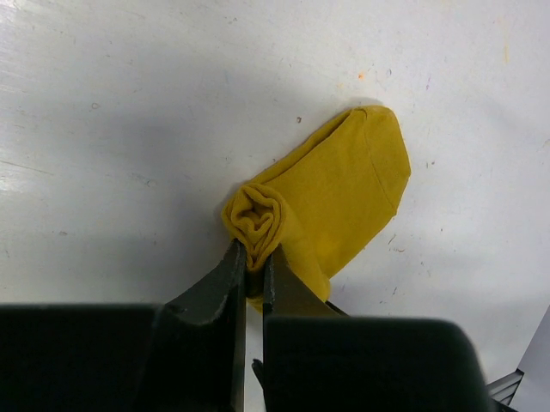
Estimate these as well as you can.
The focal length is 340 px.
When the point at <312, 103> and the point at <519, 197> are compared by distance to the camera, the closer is the point at <312, 103>.
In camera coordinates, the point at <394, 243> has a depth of 24.3 centimeters.
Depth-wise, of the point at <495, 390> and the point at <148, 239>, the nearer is the point at <148, 239>.
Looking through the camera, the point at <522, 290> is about 44.1 centimeters away.
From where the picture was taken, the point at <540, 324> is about 57.1 centimeters away.
